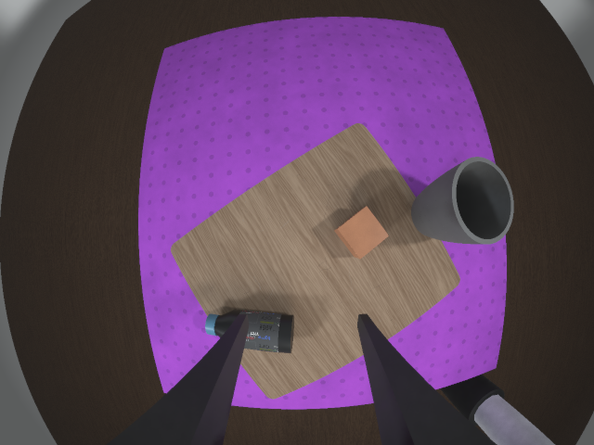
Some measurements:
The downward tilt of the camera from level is 84°.
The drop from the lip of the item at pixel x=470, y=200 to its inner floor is 4.9 in.
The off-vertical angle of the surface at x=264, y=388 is 87°.
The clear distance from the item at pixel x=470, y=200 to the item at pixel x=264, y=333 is 7.9 in.
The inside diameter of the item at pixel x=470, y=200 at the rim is 3.1 in.
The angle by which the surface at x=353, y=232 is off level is 0°.
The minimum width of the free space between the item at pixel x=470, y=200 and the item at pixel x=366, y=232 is 1.9 in.
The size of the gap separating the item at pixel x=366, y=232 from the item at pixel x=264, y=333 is 4.3 in.
